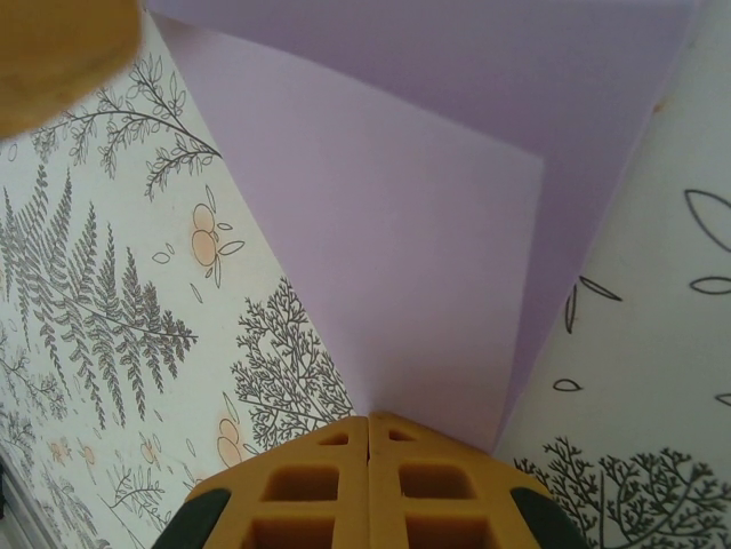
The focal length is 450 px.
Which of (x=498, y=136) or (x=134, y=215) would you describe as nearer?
(x=498, y=136)

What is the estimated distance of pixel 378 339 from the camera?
0.09m

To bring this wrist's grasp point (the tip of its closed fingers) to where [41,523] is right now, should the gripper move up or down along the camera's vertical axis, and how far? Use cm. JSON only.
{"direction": "down", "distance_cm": 11.2}

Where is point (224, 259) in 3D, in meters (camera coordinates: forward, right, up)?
(0.114, -0.036, 0.004)

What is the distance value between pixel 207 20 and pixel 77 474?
0.21m

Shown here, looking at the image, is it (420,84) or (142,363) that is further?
(142,363)

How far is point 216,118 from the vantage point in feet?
0.35

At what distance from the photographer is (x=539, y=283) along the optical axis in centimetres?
6.9

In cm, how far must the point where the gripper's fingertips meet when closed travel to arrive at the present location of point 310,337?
2.5

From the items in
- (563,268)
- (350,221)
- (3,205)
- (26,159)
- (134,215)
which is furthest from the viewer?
(3,205)

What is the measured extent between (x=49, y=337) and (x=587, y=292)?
0.724 feet

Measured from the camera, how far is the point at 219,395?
127mm

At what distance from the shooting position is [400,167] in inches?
3.13

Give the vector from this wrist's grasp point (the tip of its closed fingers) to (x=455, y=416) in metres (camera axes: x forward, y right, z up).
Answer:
(-0.010, 0.016, 0.008)

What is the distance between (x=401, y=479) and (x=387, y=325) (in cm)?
2.8

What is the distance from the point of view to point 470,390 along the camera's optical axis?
80 millimetres

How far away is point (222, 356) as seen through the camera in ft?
0.40

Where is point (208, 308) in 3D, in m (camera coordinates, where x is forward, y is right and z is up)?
(0.122, -0.043, -0.009)

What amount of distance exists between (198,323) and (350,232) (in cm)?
6.2

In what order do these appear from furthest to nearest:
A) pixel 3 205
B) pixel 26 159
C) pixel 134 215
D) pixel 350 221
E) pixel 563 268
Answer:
1. pixel 3 205
2. pixel 26 159
3. pixel 134 215
4. pixel 350 221
5. pixel 563 268

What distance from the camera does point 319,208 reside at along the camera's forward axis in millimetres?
92

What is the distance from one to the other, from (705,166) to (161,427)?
0.16m

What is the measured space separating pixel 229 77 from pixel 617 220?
0.09 meters

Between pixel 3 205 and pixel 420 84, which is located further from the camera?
pixel 3 205

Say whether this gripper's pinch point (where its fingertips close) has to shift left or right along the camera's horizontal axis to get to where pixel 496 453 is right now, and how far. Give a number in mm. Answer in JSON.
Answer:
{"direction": "right", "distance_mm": 22}

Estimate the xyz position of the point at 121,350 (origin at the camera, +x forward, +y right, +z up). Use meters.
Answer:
(0.159, -0.087, -0.027)

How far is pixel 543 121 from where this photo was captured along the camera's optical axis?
6.4cm
